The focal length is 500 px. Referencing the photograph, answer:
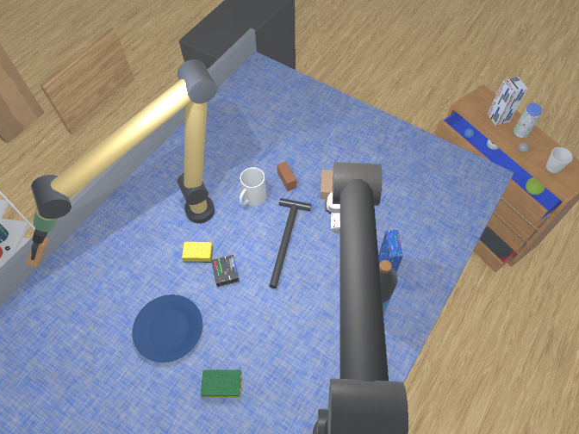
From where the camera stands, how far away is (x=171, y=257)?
1641mm

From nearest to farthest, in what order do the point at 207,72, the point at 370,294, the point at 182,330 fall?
the point at 370,294 < the point at 207,72 < the point at 182,330

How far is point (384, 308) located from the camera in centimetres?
144.8

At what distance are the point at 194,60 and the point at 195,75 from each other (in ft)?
0.174

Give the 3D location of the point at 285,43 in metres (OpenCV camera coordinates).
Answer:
(-0.020, -0.897, 2.586)

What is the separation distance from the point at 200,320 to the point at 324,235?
0.485 metres

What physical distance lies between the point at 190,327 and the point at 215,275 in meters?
0.175

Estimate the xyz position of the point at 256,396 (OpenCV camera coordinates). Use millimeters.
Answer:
(-93, 507, 1415)

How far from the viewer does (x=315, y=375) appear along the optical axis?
144.1cm

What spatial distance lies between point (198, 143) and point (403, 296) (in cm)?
77.7

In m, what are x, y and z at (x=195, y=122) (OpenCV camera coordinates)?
(-0.250, -0.250, 1.334)

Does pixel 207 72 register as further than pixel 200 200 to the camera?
No

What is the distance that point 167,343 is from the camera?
149.3cm

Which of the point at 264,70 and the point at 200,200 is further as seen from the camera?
the point at 264,70

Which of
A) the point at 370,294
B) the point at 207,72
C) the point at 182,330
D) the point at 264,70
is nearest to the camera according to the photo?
the point at 370,294

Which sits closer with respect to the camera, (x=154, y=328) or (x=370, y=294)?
(x=370, y=294)

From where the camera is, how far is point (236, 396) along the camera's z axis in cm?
140.0

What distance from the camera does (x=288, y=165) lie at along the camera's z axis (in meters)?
1.753

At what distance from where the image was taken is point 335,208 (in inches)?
47.36

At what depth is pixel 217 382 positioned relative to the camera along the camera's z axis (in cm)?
140.9

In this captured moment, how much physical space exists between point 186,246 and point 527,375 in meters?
1.598

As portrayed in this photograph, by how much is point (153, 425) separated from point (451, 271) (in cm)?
99.9

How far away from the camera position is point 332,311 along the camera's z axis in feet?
5.040
